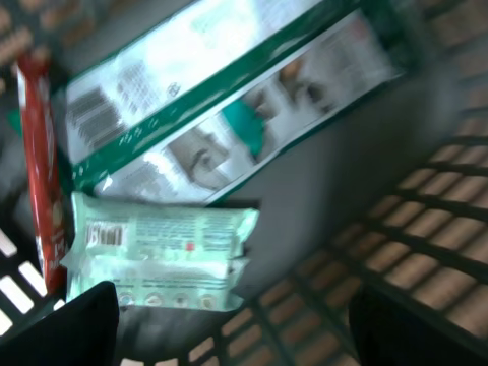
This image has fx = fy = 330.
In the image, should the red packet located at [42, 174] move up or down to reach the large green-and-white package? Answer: up
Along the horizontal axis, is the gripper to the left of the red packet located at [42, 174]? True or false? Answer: false
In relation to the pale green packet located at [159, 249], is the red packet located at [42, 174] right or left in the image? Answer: left
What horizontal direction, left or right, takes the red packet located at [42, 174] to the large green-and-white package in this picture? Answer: right
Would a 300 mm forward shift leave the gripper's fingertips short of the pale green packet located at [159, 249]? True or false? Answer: false
